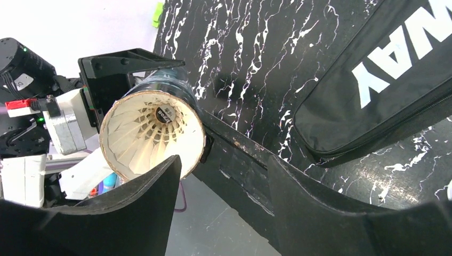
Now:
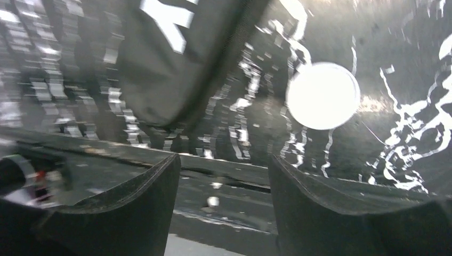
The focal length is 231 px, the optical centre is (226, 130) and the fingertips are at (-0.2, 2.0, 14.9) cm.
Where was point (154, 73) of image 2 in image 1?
[332, 113]
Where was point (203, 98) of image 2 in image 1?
[362, 148]
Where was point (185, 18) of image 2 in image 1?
[383, 87]
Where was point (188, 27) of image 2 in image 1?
[381, 94]
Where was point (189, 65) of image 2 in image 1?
[366, 118]
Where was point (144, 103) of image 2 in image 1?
[312, 131]
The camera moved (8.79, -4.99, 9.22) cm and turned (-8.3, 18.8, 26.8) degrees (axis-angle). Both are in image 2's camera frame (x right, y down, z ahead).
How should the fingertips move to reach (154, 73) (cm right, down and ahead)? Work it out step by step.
In image 1: (332, 113)
Lens distortion: small
With the camera's turn undone = (332, 113) rotated by (8.3, -18.8, -26.8) degrees = (229, 55)
Parallax in x = 229 - 154 = 75 px
Pixels from centre = 229 - 226 = 3 px
Depth = (focal length × move right - pixels from centre × move ahead) / parallax = (231 × 8.79 - 3 × 9.22) / 75 = (2030.49 - 27.66) / 75 = 2002.83 / 75 = 26.7 cm
Right of the camera = (x - centre x) × depth / focal length = (154 - 226) × 26.7 / 231 = -8.3 cm
Down from the camera = (y - centre y) × depth / focal length = (73 - 130) × 26.7 / 231 = -6.6 cm
From the fingertips = (right, down, depth) - fingertips = (-8.3, -6.6, 26.7) - (-0.2, 2.0, 14.9) = (-8.1, -8.6, 11.8) cm
Is that point where the fingertips would close? no
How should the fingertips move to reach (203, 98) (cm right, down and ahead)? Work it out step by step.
In image 1: (362, 148)
Lens distortion: small
With the camera's turn undone = (362, 148) rotated by (8.3, -18.8, -26.8) degrees = (264, 75)
Parallax in x = 264 - 203 = 61 px
Pixels from centre = 264 - 226 = 38 px
Depth = (focal length × move right - pixels from centre × move ahead) / parallax = (231 × 8.79 - 38 × 9.22) / 61 = (2030.49 - 350.36) / 61 = 1680.13 / 61 = 27.5 cm
Right of the camera = (x - centre x) × depth / focal length = (203 - 226) × 27.5 / 231 = -2.7 cm
Down from the camera = (y - centre y) × depth / focal length = (98 - 130) × 27.5 / 231 = -3.8 cm
From the fingertips = (right, down, depth) - fingertips = (-2.7, -3.8, 27.5) - (-0.2, 2.0, 14.9) = (-2.5, -5.8, 12.6) cm
Is that point where the fingertips would close? no
